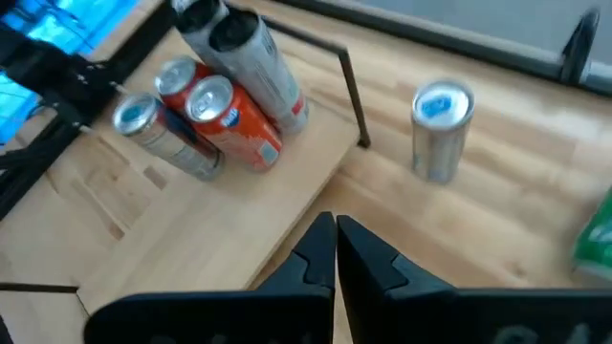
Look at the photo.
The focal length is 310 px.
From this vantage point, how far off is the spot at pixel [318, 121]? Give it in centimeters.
Around 41.5cm.
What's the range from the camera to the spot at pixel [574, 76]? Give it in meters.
Estimated at 0.359m.
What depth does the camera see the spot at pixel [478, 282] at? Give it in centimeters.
Depth: 32.7cm.
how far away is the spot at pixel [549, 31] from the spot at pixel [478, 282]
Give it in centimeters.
34.4cm
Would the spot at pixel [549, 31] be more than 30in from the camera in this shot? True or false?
false
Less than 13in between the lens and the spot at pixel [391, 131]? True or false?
false
